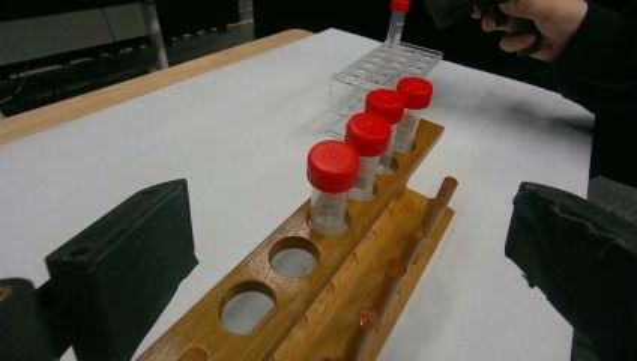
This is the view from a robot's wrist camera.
I'm trying to tell which is farther from the camera, the wooden rack or the red cap located at <332, 155>.
1. the wooden rack 2. the red cap
1
I'd like to know the width of the red cap located at <332, 155>. I need it in centimeters.
1.9cm
How distant is the wooden rack located at <331, 319> from the red cap located at <332, 155>?
1. 11.7cm 2. 3.7cm 3. 6.6cm 4. 2.1cm
1
